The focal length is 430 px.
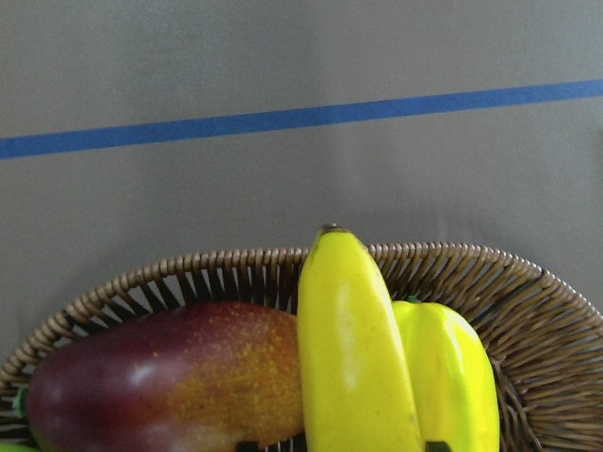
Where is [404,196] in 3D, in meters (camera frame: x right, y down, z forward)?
(0.057, -0.016, 0.241)

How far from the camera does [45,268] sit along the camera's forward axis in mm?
211

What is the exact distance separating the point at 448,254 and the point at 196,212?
12.6cm

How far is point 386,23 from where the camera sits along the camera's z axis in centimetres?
24.5

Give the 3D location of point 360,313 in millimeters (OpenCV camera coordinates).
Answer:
(19, 28, 138)

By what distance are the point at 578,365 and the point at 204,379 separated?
185mm

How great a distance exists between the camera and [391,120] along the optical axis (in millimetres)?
243

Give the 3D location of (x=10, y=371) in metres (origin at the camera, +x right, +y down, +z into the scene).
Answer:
(-0.114, 0.058, 0.170)

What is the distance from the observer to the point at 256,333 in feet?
0.535

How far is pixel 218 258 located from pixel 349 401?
83 mm

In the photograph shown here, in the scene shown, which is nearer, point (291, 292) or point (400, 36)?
point (291, 292)

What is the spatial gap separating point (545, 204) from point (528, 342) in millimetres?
83

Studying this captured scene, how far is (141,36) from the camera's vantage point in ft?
0.738

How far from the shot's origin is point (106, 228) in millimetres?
217

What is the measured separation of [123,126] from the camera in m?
0.221

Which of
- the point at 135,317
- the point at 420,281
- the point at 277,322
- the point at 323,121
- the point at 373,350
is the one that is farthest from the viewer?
the point at 323,121

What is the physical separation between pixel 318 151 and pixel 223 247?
0.237ft

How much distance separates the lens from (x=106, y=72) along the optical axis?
221mm

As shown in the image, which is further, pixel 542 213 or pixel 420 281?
pixel 542 213

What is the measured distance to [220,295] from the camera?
19.7 cm

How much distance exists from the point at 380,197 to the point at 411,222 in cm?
2.2

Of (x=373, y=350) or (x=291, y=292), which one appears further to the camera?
(x=291, y=292)

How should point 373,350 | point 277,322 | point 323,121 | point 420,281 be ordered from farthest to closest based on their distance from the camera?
1. point 323,121
2. point 420,281
3. point 277,322
4. point 373,350
